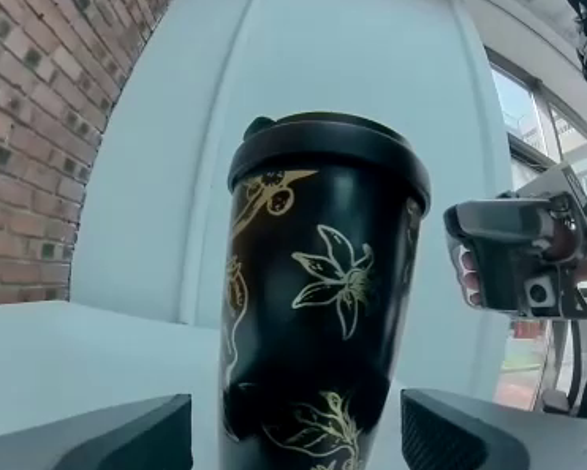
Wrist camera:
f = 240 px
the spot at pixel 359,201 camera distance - 7.1 cm
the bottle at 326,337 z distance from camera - 6.4 cm
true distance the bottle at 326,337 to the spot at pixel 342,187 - 4.5 cm
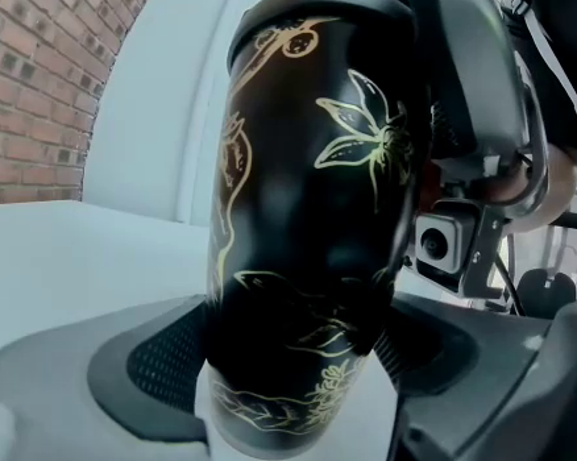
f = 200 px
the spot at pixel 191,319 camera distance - 9.3 cm
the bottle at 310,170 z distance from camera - 6.3 cm
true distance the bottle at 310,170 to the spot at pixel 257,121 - 2.7 cm
